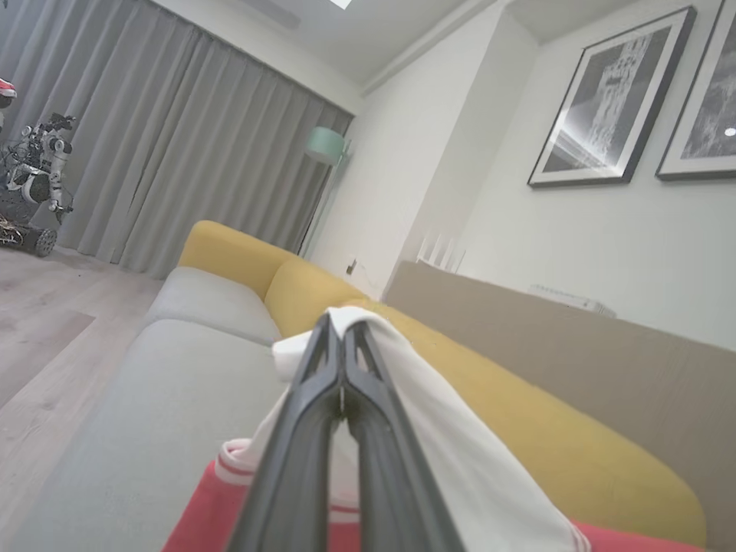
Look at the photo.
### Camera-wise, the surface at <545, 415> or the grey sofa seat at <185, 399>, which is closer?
The surface at <545, 415>.

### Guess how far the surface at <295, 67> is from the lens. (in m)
Roughly 3.260 metres.

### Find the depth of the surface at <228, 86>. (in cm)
Roughly 312.0 centimetres.

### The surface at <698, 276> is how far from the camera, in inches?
Roughly 38.5 inches.

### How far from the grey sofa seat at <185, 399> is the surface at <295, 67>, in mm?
Roughly 3267 millimetres.

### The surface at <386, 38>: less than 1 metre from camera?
No.

